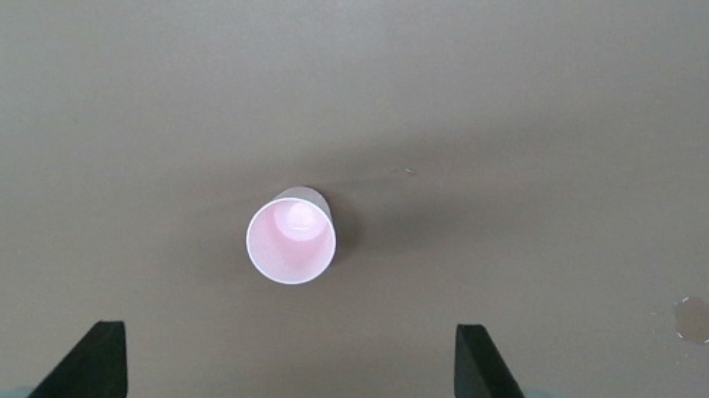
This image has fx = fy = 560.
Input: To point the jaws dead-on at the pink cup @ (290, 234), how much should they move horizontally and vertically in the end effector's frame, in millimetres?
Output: left by 28 mm and down by 78 mm
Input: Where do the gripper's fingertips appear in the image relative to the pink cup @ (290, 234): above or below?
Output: below
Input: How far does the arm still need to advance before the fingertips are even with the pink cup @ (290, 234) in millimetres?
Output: ~382 mm
